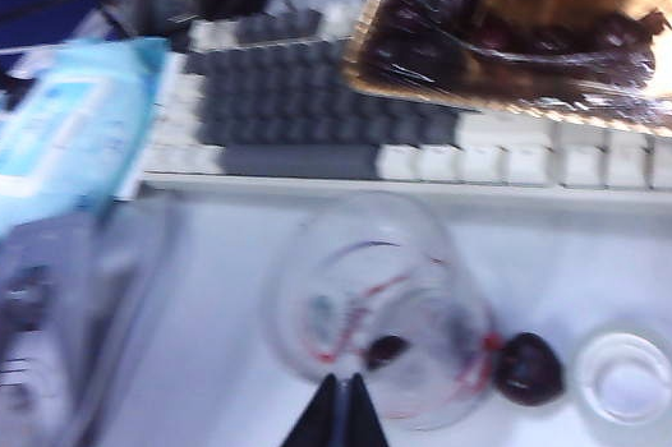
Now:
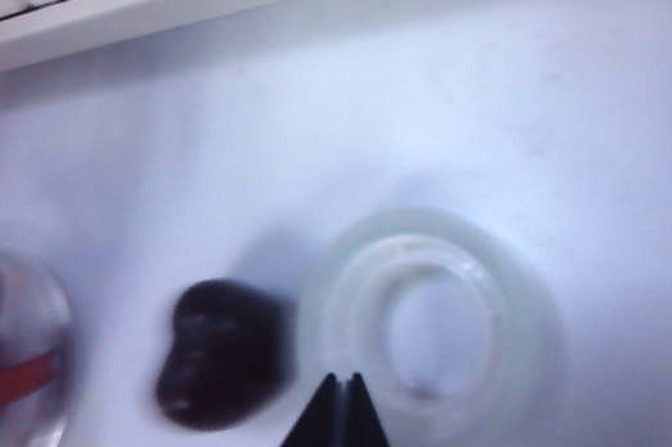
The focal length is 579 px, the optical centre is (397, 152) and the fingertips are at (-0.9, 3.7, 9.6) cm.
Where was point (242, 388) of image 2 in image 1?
[547, 387]
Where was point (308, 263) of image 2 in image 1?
[572, 336]
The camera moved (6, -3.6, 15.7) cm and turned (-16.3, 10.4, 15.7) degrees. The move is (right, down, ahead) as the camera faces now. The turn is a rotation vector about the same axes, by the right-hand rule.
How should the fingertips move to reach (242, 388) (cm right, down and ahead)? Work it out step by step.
In image 1: (547, 387)
Lens distortion: small
Without the rotation = (547, 387) rotated by (16.3, -10.4, -15.7) degrees = (465, 177)
Shift in x = 465 - 242 = 223 px
Pixels from centre = 465 - 397 = 68 px
Depth = (focal length * move right - pixels from centre * move ahead) / shift = (579 * 6 - 68 * 15.7) / 223 = (3474 - 1067.6) / 223 = 2406.4 / 223 = 10.8 cm
Right of the camera = (x - centre x) * depth / focal length = (242 - 397) * 10.8 / 579 = -2.9 cm
Down from the camera = (y - centre y) * depth / focal length = (388 - 152) * 10.8 / 579 = 4.4 cm
Offset = (right, down, depth) - fingertips = (-2.9, 4.4, 10.8) - (-0.9, 3.7, 9.6) = (-2.0, 0.7, 1.2) cm
Between the fingers? maybe
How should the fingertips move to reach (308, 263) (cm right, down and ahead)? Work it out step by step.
In image 1: (572, 336)
Lens distortion: small
Without the rotation = (572, 336) rotated by (16.3, -10.4, -15.7) degrees = (476, 128)
Shift in x = 476 - 308 = 168 px
Pixels from centre = 476 - 397 = 79 px
Depth = (focal length * move right - pixels from centre * move ahead) / shift = (579 * 6 - 79 * 15.7) / 168 = (3474 - 1240.3) / 168 = 2233.7 / 168 = 13.3 cm
Right of the camera = (x - centre x) * depth / focal length = (308 - 397) * 13.3 / 579 = -2.0 cm
Down from the camera = (y - centre y) * depth / focal length = (263 - 152) * 13.3 / 579 = 2.5 cm
Offset = (right, down, depth) - fingertips = (-2.0, 2.5, 13.3) - (-0.9, 3.7, 9.6) = (-1.1, -1.2, 3.7) cm
Between the fingers? no
